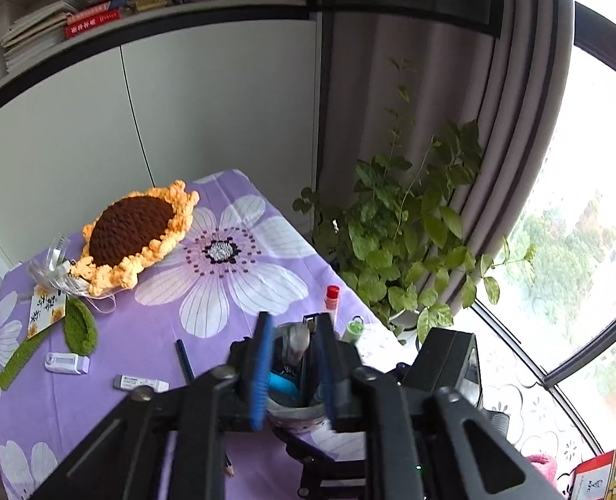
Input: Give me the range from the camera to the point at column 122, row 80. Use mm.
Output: 404 millimeters
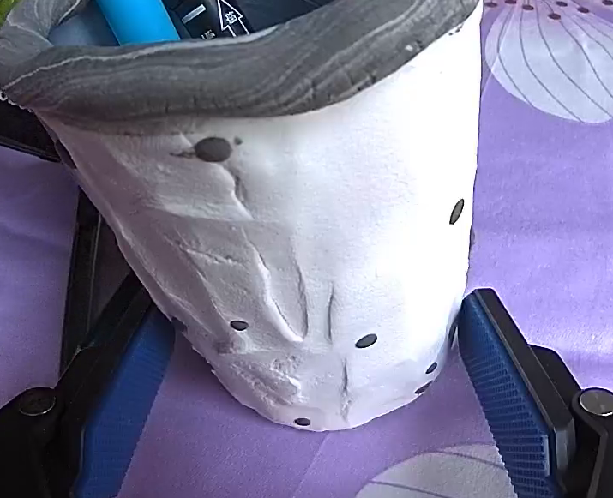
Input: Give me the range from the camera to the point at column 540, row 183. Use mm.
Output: 151 millimeters
